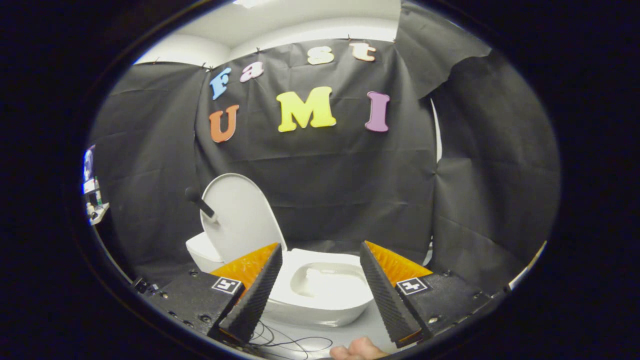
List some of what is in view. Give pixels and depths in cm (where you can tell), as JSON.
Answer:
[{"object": "cluttered shelf", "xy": [94, 200]}, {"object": "white toilet", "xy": [320, 295]}, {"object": "short dark handle", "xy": [199, 202], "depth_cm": 33.7}]

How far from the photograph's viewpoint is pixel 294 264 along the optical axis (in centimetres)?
54.0

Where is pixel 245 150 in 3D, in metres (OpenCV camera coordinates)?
(-0.609, -0.282, 1.118)

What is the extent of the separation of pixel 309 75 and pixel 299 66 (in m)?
0.147

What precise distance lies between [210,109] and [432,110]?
68.98 inches

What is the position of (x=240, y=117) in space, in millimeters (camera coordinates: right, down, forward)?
(-666, -583, 1047)

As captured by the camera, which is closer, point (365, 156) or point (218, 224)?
point (218, 224)

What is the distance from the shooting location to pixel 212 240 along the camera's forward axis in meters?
0.358

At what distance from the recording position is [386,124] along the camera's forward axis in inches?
36.11

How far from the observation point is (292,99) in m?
0.962

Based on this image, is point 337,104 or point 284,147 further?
point 284,147

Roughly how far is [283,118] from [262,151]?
313 mm

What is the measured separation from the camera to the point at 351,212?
1130 mm

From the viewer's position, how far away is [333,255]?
603 mm

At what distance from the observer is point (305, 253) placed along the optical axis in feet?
2.044

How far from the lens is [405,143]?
87.8 cm

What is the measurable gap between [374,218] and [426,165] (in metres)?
0.566

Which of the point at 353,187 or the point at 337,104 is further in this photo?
the point at 353,187
